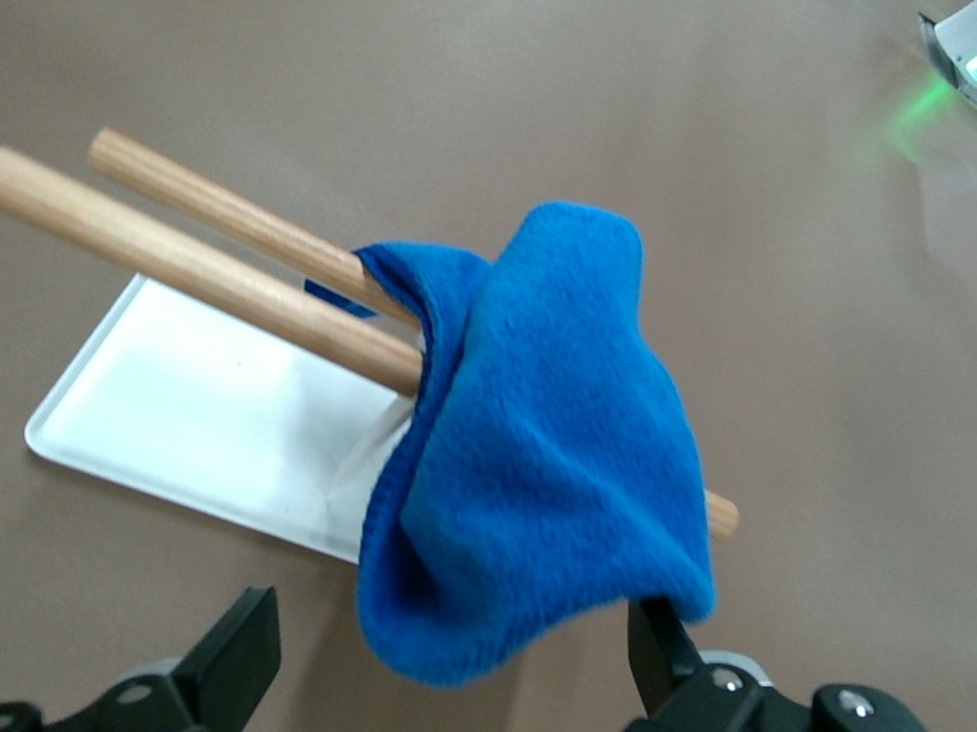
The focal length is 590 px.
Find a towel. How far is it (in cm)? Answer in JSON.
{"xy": [538, 499], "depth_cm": 12.9}
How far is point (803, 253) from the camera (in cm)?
54.4
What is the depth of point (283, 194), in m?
0.34
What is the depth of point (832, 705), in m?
0.10
